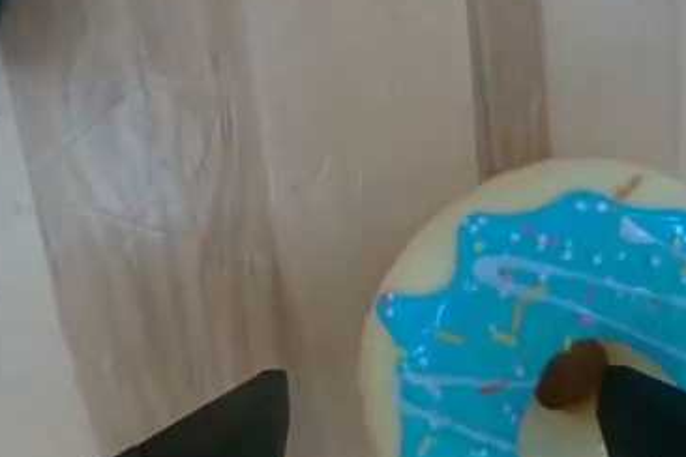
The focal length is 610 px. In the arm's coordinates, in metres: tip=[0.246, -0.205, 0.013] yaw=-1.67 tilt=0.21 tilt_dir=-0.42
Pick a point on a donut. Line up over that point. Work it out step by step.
Donut: pixel (477, 349)
Where the gripper would land: (451, 394)
Error right in the picture ≈ 0.004 m
Error up in the picture ≈ 0.009 m
Picture right, in the arm's axes = (cos(yaw), sin(yaw)) = (cos(-1.67), sin(-1.67)) = (-0.099, -0.995)
Picture up, in the arm's axes = (-sin(yaw), cos(yaw)) = (0.995, -0.099)
Move = error right * picture right + error up * picture up = 0.004 * (-0.099, -0.995) + 0.009 * (0.995, -0.099) = (0.009, -0.005) m
Goal = tip + move = (0.246, -0.205) + (0.009, -0.005) = (0.255, -0.210) m
Length of the move = sqrt(0.009^2 + (-0.005)^2) = 0.010 m
Lined up before moving (within 0.02 m)? 0.010 < 0.02, so yes
